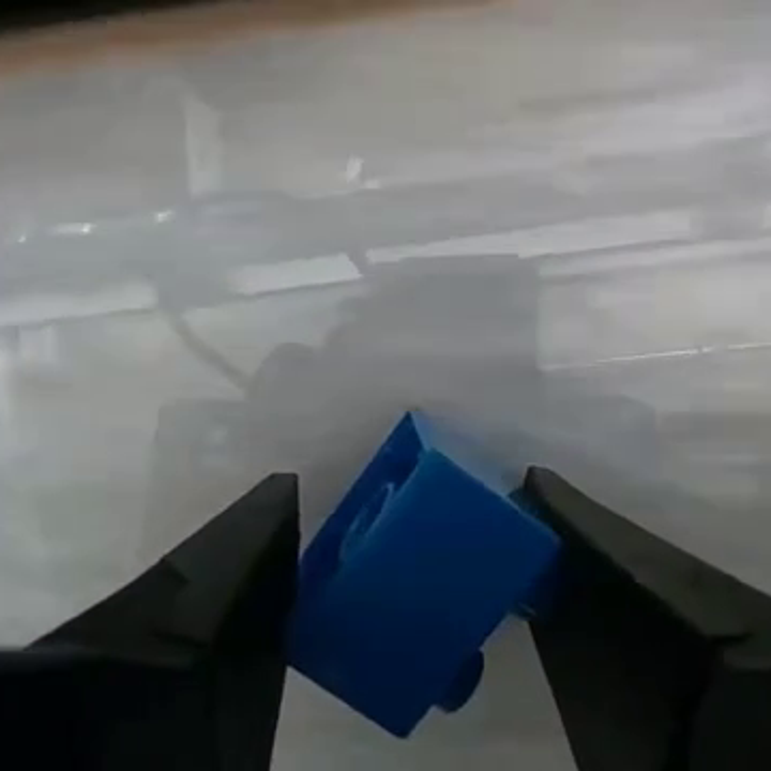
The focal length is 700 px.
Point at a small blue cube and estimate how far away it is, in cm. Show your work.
Position in the image: (425, 568)
Opposite edges: (335, 695), (486, 484)
Size in the image = √((486 − 335)² + (695 − 484)²) = 259 px
Actual size ≈ 3.1 cm
Distance from the camera = focal length × actual size ÷ size in the image = 700 × 3.1 ÷ 259 = 8.4 cm
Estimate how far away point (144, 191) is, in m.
0.122
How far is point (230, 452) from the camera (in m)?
0.123
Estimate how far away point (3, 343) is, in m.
0.128
